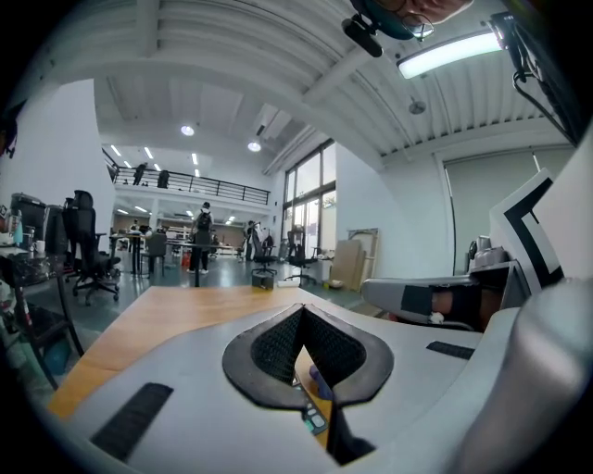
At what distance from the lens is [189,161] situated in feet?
16.03

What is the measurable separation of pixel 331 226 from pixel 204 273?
3.58 m

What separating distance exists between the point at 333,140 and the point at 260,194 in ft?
13.95

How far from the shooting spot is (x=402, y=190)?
217.3 cm

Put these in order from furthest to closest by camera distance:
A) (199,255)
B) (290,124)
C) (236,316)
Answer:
1. (290,124)
2. (199,255)
3. (236,316)

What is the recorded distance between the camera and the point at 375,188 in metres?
2.62

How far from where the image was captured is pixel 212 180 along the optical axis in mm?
5518

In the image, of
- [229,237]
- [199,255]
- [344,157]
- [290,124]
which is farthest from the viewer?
[229,237]

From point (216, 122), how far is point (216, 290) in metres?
6.56

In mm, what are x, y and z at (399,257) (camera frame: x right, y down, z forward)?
(1755, 394, 2146)

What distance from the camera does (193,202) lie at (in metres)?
4.97

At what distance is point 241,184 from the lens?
6.26 m

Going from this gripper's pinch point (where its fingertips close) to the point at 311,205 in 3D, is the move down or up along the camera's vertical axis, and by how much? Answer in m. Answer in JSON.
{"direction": "up", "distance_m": 1.088}

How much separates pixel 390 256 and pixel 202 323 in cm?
275.5

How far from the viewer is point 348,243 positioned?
294.4cm

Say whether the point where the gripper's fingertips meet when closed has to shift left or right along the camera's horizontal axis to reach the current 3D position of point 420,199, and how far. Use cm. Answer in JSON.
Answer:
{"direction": "right", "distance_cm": 204.4}

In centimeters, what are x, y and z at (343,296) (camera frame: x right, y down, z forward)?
(74.2, 104.7, 222.5)

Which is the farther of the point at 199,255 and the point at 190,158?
the point at 190,158

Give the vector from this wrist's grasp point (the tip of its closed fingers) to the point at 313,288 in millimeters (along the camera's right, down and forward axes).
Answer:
(264, 985, 2529)

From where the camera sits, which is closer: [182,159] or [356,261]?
[356,261]

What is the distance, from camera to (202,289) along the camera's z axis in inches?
30.88

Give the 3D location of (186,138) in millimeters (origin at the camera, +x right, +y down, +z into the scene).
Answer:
(-4816, -4152, 4285)

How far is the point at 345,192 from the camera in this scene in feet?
10.74

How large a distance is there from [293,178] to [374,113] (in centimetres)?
490.6

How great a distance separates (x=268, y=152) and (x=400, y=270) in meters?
7.13

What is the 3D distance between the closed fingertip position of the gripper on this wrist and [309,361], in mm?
375

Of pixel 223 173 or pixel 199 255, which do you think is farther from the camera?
pixel 223 173
